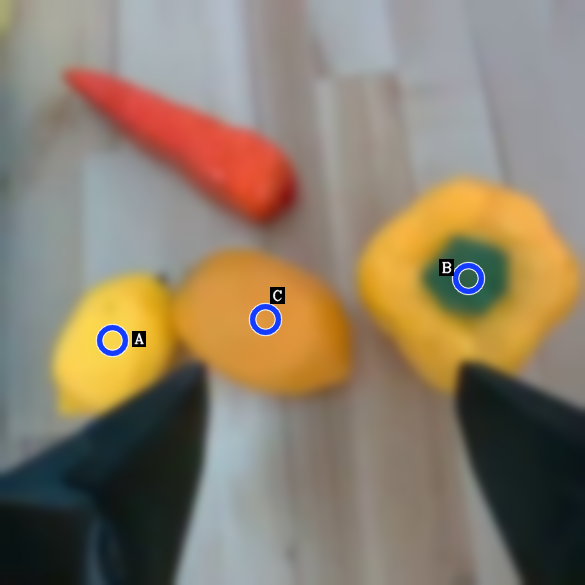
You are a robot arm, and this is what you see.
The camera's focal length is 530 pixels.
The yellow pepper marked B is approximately sixty-nine millimetres in width.
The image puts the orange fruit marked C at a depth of two hundred five millimetres.
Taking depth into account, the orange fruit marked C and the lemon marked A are sixty-five millimetres apart.
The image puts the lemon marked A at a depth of two hundred seventeen millimetres.
